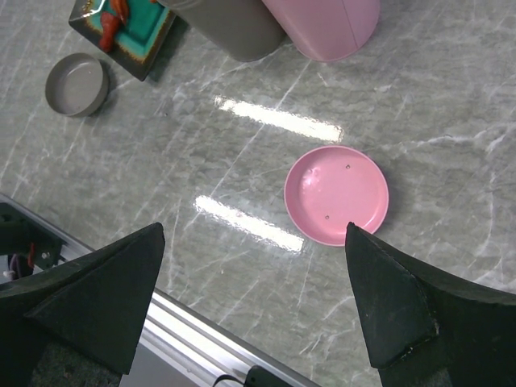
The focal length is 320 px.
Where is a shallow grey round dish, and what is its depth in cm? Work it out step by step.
Pixel: (76, 83)
Edge pixels: (63, 114), (92, 56)
Span in the image = sqrt((92 - 63)^2 + (114 - 56)^2) = 65 px
True span: about 11.0 cm
Distance = focal length * true span / span in the image = 320 * 11.0 / 65 = 54.2 cm
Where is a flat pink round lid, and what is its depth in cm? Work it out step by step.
Pixel: (336, 196)
Edge pixels: (288, 214), (382, 174)
Span in the image = sqrt((382 - 288)^2 + (214 - 174)^2) = 102 px
True span: about 11.2 cm
Distance = focal length * true span / span in the image = 320 * 11.2 / 102 = 35.1 cm
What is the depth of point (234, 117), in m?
0.428
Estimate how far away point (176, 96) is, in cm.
46.8
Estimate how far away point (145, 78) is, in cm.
49.1
